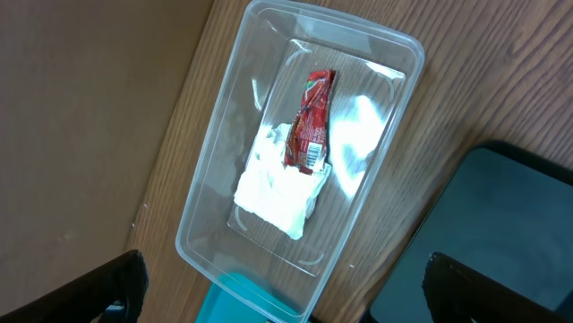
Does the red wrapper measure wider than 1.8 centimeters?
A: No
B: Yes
B
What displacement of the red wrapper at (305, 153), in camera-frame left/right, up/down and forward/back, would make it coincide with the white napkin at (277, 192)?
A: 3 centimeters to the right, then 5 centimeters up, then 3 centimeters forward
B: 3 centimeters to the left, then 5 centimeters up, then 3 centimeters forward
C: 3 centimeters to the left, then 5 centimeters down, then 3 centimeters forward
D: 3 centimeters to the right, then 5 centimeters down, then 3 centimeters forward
C
